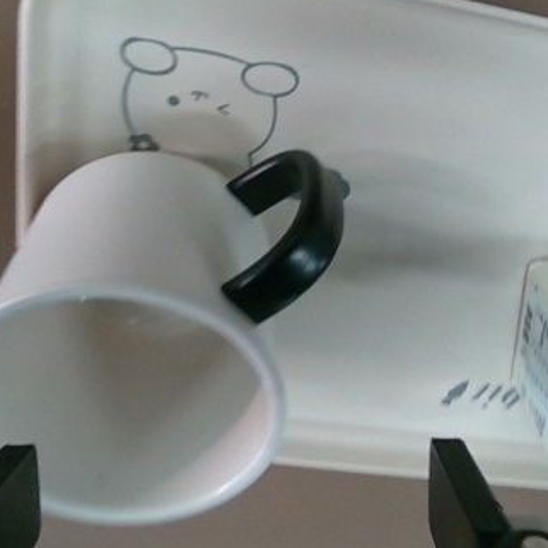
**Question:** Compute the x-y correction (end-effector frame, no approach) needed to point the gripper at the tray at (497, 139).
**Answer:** Move the gripper 3.5 in to the right and 3.1 in up.

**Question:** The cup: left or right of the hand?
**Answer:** The answer is left.

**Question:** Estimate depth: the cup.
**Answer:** Roughly 9.9 in.

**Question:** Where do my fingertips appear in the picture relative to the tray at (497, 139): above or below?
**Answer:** In the picture, the fingertips are below the tray at (497, 139).

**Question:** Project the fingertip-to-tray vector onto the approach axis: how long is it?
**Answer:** About 3.3 in.

